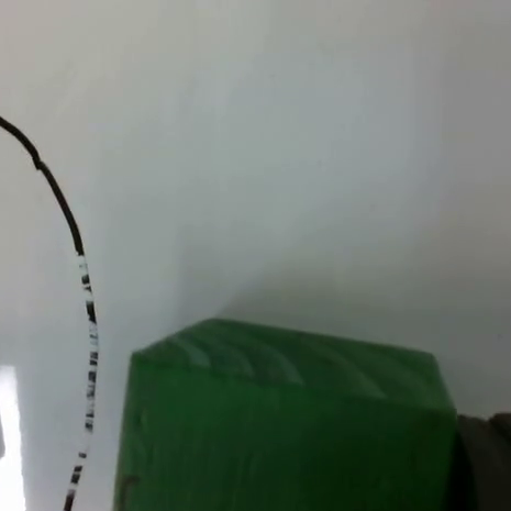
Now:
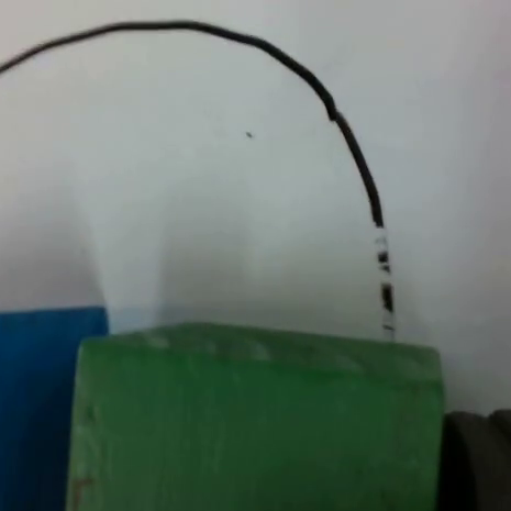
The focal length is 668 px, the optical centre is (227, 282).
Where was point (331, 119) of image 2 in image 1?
[37, 168]
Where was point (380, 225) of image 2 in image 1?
[81, 254]
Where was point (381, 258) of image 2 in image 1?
[84, 281]
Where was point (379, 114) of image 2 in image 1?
[73, 163]
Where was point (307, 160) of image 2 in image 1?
[21, 203]
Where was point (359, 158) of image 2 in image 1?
[60, 200]
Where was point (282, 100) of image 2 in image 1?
out of view
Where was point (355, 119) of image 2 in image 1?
[55, 167]
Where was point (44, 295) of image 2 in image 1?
out of view
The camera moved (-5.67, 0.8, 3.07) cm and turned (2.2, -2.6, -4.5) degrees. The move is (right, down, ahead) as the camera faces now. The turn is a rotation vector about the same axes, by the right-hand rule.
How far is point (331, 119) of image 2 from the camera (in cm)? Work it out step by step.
Same point in image 1: (37, 168)
Lens distortion: small
Without the rotation = (37, 168) rotated by (-2.2, 2.6, 4.5) degrees = (79, 182)
Shift in x = 79 - 331 = -252 px
Pixels from centre = 79 - 227 = -148 px
Depth = (focal length × move right - pixels from centre × move ahead) / shift = (668 × (-5.67) - (-148) × 3.07) / (-252) = (-3787.56 - (-454.36)) / (-252) = -3333.2 / (-252) = 13.2 cm
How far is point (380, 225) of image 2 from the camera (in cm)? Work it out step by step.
Same point in image 1: (81, 254)
Lens distortion: small
Without the rotation = (81, 254) rotated by (-2.2, 2.6, 4.5) degrees = (114, 270)
Shift in x = 114 - 380 = -266 px
Pixels from centre = 114 - 227 = -113 px
Depth = (focal length × move right - pixels from centre × move ahead) / shift = (668 × (-5.67) - (-113) × 3.07) / (-266) = (-3787.56 - (-346.91)) / (-266) = -3440.65 / (-266) = 12.9 cm
